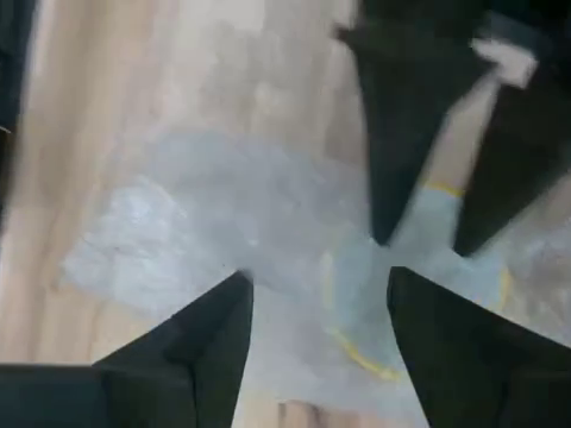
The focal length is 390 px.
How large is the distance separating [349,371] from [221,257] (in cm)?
12.0

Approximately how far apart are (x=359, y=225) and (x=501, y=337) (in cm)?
21.6

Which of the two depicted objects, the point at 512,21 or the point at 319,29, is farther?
the point at 319,29

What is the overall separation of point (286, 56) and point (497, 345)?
0.849 ft

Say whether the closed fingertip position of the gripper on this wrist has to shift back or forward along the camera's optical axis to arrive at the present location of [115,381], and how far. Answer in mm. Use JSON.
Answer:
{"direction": "back", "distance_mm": 74}

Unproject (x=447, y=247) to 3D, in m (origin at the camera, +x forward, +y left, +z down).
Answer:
(0.291, -0.122, 0.026)

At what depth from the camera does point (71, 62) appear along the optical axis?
0.255 meters

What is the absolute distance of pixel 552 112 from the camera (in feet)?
0.494

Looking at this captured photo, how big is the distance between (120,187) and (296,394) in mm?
183

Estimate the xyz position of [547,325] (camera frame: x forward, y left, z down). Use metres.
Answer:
(0.301, -0.205, 0.087)

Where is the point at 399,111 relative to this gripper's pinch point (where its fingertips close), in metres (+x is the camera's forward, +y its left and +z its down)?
(0.036, -0.033, -0.058)

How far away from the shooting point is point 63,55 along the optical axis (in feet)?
0.834

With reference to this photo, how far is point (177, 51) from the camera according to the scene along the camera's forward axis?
10.53 inches

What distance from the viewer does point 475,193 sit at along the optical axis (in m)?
0.174

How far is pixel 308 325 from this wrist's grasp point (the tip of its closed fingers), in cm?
16.9

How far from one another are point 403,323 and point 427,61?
3.56 inches

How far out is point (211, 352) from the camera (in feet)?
0.211

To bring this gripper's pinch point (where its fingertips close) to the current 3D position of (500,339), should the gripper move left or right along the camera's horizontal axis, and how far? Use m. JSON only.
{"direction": "right", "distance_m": 0.027}

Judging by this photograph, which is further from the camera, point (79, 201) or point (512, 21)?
point (79, 201)

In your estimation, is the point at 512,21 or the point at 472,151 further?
the point at 472,151

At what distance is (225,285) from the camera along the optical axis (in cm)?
9.0

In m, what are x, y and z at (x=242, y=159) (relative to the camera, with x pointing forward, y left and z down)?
(0.270, 0.030, -0.038)

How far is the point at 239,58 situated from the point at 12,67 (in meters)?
0.149

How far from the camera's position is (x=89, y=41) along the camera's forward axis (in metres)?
0.258

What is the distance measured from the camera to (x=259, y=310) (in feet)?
0.863
